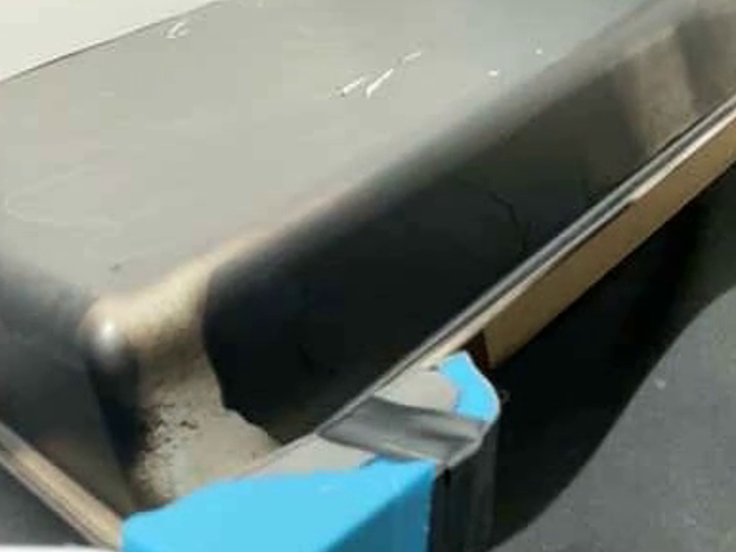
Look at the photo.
Operator: Tell me the distance from the camera to the spot at 333,197.
Robot: Around 0.183 m.
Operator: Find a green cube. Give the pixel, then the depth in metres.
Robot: No green cube visible.
Operator: Locate the upturned tray and estimate the distance from the camera (metres).
Robot: 308,149, 0.209 m
Operator: How far does the camera sit from the spot at 455,111?
Robot: Around 0.212 m.
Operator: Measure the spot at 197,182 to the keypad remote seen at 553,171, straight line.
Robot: Not in frame.
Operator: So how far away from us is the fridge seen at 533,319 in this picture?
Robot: No fridge visible.
